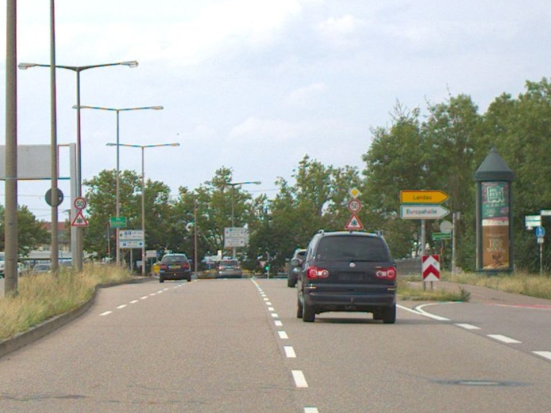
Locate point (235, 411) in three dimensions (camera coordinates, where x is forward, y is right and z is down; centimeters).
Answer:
(2075, -35, 180)

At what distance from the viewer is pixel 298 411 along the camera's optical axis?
2085 cm

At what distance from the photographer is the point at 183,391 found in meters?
23.1

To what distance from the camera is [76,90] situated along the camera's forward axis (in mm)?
75271

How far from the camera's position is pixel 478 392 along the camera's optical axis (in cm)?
2411

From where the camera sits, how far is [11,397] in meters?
21.5

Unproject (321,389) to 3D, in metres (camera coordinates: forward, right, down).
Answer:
(24.03, 0.47, 1.86)

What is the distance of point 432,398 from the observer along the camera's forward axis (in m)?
22.6

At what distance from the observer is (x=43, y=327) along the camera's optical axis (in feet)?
110

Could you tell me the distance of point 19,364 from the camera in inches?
1079

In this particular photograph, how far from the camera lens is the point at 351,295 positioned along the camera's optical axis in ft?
141
